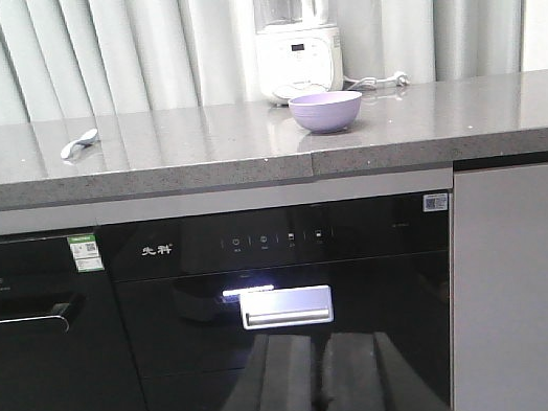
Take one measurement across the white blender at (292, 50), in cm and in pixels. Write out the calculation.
Real span ~ 19.3 cm
Edge pixels: (258, 53), (340, 47)
Span in pixels = sqrt((340 - 258)**2 + (53 - 47)**2) = 82 px
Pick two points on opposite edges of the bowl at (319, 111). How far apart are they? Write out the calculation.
Real span ~ 11.8 cm
Edge pixels: (291, 111), (358, 111)
Span in pixels = 358 - 291 = 67 px
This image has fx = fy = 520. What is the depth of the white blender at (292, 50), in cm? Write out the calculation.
Distance = focal length * real span / span in pixels = 520 * 19.3 / 82 = 122.4 cm
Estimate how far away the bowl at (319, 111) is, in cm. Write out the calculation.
Distance = focal length * real span / span in pixels = 520 * 11.8 / 67 = 91.6 cm
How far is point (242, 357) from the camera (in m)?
0.983
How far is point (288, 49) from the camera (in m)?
1.189
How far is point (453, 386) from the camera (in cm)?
101.2
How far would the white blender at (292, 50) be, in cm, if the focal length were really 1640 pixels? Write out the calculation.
Distance = focal length * real span / span in pixels = 1640 * 19.3 / 82 = 386.0 cm
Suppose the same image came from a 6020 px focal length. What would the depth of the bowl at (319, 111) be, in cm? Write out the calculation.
Distance = focal length * real span / span in pixels = 6020 * 11.8 / 67 = 1060.2 cm
